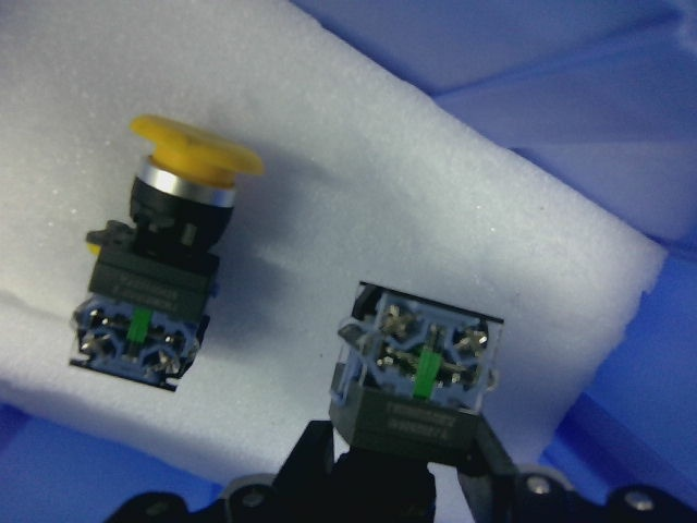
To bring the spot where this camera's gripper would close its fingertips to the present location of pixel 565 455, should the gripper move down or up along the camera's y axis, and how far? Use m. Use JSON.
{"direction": "down", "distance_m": 0.023}

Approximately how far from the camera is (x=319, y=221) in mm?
181

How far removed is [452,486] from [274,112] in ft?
0.41

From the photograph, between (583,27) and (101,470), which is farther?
(101,470)

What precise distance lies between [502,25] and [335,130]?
0.08 m

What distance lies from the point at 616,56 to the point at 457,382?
8.1 cm

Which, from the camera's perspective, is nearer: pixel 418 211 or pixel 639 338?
pixel 418 211

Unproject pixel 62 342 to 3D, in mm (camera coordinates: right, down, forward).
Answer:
(-102, 28, 178)

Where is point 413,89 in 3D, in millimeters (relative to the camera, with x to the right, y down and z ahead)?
(22, -61, 176)

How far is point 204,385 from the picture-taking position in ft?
0.62

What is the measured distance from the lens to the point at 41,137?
16.2cm

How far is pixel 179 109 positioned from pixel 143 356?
8.1 cm

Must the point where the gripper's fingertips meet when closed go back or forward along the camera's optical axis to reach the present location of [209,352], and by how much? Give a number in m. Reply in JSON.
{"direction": "forward", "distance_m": 0.026}

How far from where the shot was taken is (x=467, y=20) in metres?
0.11

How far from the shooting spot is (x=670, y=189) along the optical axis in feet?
0.46

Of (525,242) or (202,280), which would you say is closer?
(202,280)

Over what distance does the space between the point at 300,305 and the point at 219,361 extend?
0.119ft

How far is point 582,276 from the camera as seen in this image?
20.3 cm

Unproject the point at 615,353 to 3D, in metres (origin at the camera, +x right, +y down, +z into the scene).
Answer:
(0.112, 0.038, 0.213)

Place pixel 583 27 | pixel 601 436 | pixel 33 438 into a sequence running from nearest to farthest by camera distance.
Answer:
pixel 583 27 < pixel 33 438 < pixel 601 436

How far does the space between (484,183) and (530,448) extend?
0.12 metres

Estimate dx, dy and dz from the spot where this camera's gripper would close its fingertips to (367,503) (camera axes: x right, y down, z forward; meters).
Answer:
(-0.009, -0.007, -0.053)

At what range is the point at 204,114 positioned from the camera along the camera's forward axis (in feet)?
0.55

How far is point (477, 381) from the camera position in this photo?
13.1 cm

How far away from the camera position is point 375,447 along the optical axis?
13.0cm

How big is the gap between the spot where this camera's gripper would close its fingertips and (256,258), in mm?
78

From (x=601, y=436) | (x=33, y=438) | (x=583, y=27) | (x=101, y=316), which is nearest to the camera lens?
(x=583, y=27)
